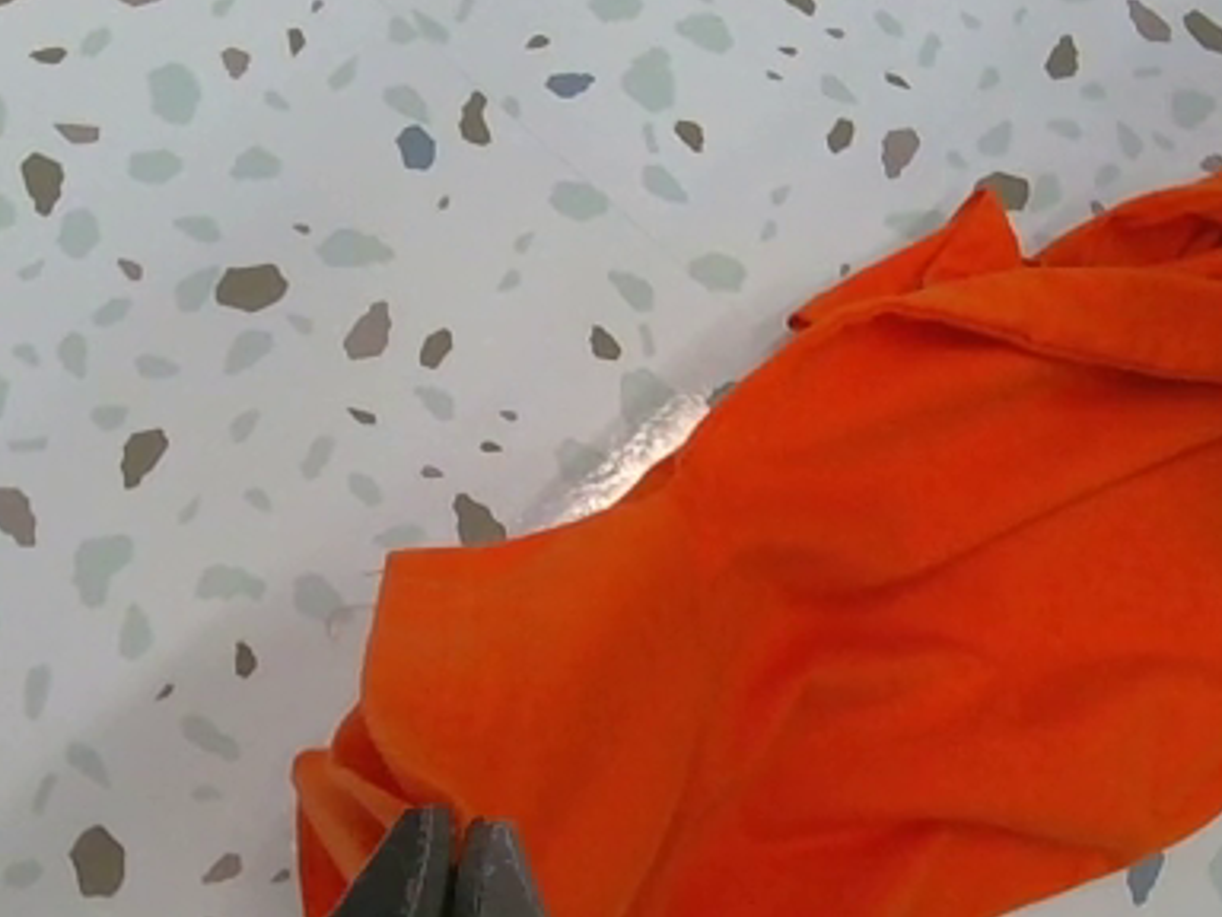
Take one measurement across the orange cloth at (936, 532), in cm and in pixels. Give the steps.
Actual size ≈ 18.0 cm
Endpoints: (802, 316), (1136, 854)
Apparent size = √((1136 - 802)² + (854 - 316)²) = 633 px
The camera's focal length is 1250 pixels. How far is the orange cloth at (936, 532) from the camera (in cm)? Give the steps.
Distance = focal length · actual size / apparent size = 1250 · 18.0 / 633 = 35.5 cm
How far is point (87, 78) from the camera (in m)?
0.382
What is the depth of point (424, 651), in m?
0.289
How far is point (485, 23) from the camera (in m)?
0.405
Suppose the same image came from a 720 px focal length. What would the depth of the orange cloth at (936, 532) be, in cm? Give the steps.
Distance = focal length · actual size / apparent size = 720 · 18.0 / 633 = 20.5 cm
